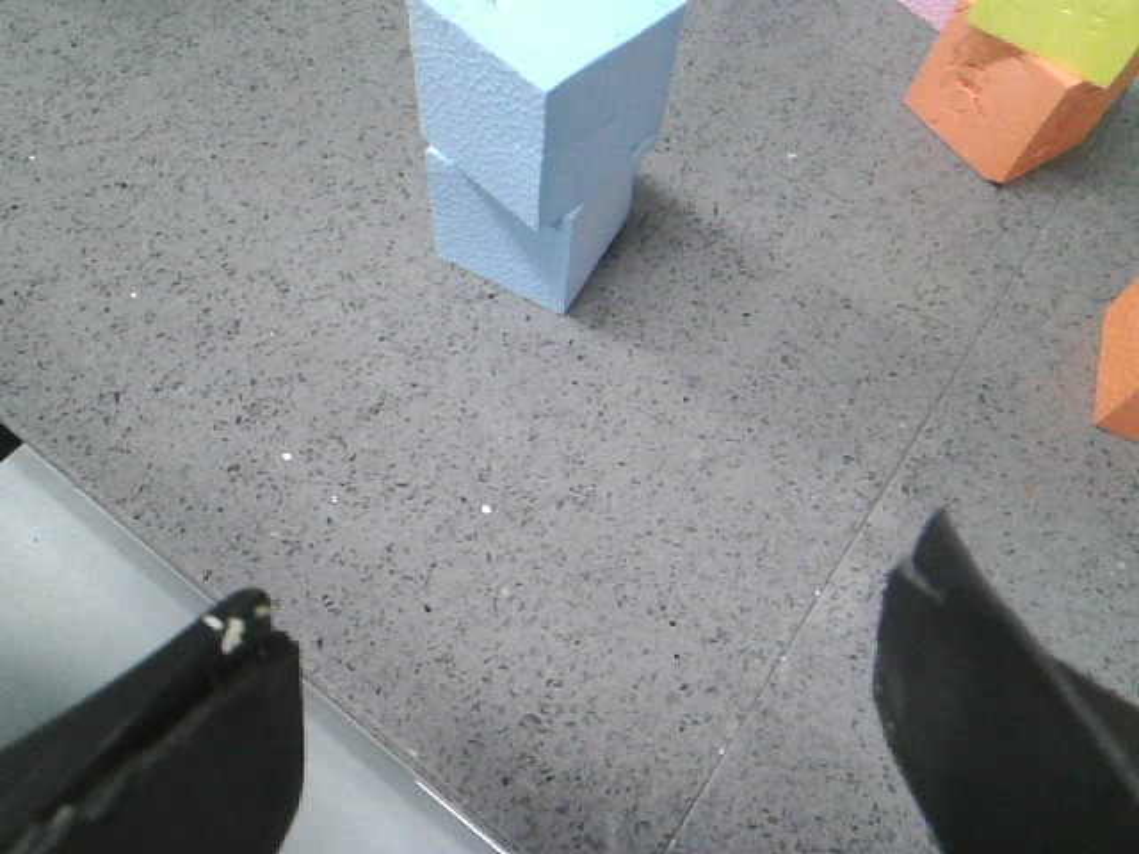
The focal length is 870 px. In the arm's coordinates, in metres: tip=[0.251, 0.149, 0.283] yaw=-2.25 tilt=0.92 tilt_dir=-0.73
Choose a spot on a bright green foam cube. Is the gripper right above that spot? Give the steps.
Bright green foam cube: pixel (1090, 36)
Where the gripper would land: (552, 819)
Error right in the image ≈ 0.203 m
Error up in the image ≈ 0.259 m
Image right, in the arm's axes = (cos(yaw), sin(yaw)) = (cos(-2.25), sin(-2.25)) = (-0.628, -0.778)
Image up, in the arm's axes = (-sin(yaw), cos(yaw)) = (0.778, -0.628)
Move = error right · image right + error up · image up = 0.203 · (-0.628, -0.778) + 0.259 · (0.778, -0.628) = (0.074, -0.321) m
New position = tip + move = (0.251, 0.149) + (0.074, -0.321) = (0.325, -0.172) m
Distance to move = √(0.074² + (-0.321)²) = 0.329 m
Lined up (within 0.02 m)? 0.329 ≥ 0.02, so no
